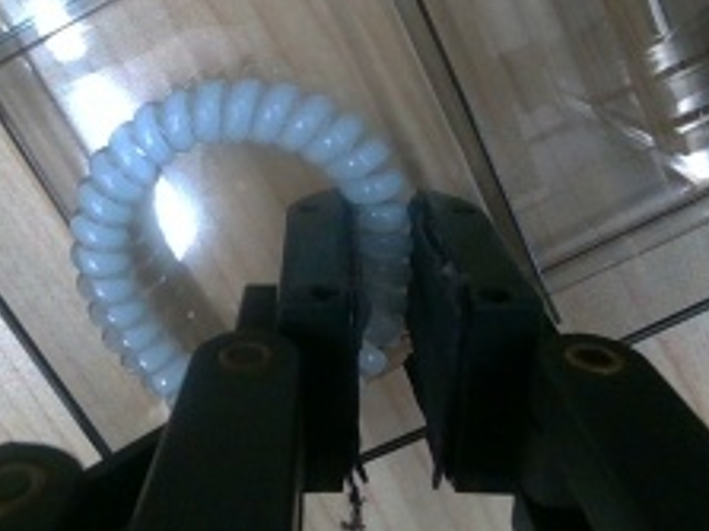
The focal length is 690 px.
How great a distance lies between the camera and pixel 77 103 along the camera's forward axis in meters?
0.106

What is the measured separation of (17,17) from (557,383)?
0.301 feet

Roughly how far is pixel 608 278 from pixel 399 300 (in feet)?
0.164

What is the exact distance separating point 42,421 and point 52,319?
2.1 cm

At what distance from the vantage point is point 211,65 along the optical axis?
0.105 metres

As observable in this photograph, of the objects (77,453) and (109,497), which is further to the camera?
(77,453)

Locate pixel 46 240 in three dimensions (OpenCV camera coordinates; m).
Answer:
(-0.052, -0.004, 0.113)

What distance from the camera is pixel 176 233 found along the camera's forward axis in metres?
0.116

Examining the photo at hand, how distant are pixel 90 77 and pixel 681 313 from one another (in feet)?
0.372

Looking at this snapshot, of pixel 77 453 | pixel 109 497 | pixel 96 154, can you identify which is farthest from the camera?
pixel 77 453

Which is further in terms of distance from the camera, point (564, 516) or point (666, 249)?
point (666, 249)

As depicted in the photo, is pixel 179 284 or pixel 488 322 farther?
pixel 179 284

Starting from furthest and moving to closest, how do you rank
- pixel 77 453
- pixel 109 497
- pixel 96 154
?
pixel 77 453
pixel 96 154
pixel 109 497

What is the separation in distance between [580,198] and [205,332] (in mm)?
68

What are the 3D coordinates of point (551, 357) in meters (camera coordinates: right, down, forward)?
(0.020, 0.009, 0.073)

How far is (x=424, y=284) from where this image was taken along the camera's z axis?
0.297 ft

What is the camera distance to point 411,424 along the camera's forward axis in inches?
5.33

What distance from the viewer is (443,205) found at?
101 mm

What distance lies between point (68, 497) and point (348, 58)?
7.7 centimetres

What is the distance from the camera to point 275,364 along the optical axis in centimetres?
7.0

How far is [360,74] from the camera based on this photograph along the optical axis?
0.110 m

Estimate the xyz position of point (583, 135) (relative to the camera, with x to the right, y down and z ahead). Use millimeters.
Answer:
(39, -22, 118)

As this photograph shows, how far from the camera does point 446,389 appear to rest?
3.19 inches
